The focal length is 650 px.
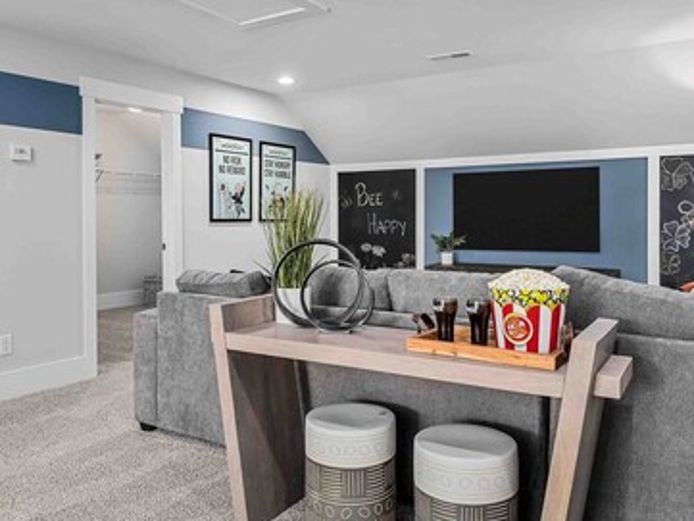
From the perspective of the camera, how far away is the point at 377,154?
672 cm

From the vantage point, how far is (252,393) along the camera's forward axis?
2298 millimetres

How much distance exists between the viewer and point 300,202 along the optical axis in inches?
102

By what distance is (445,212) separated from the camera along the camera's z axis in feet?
21.7

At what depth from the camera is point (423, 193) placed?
6.69m

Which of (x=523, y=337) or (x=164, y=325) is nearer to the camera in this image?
(x=523, y=337)

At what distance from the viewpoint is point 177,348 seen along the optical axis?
9.97ft

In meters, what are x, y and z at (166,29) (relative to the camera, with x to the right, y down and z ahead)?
(-1.13, -1.44, 3.95)

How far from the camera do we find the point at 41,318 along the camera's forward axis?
4085 millimetres

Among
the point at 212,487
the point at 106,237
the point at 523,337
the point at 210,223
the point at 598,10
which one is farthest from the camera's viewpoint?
the point at 106,237

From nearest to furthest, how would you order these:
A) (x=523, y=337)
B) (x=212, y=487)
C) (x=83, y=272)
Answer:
(x=523, y=337), (x=212, y=487), (x=83, y=272)

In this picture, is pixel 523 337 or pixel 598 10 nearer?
pixel 523 337

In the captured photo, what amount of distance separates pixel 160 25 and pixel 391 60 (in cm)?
174

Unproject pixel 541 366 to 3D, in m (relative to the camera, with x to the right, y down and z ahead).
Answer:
(0.50, 0.27, 1.69)

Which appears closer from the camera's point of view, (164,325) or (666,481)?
(666,481)

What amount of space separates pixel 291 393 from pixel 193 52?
2947 mm

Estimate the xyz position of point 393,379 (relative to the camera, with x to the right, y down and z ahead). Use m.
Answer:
(0.17, 0.43, 2.40)

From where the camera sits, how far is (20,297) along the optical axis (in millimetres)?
3967

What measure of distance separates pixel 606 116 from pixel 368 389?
391 cm

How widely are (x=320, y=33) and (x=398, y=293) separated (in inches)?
89.5

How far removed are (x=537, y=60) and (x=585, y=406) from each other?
380 cm

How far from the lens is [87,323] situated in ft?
14.3

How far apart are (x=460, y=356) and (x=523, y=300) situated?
0.24 meters
